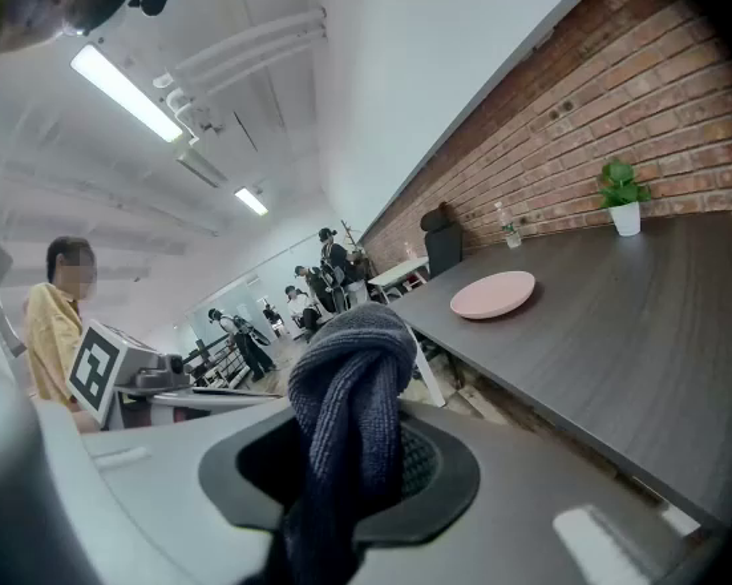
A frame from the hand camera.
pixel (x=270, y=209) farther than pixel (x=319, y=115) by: 6.3 feet
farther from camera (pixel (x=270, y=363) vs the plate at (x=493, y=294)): pixel (x=270, y=363)
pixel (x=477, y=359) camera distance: 1.2 feet
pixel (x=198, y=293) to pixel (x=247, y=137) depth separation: 6.7 feet
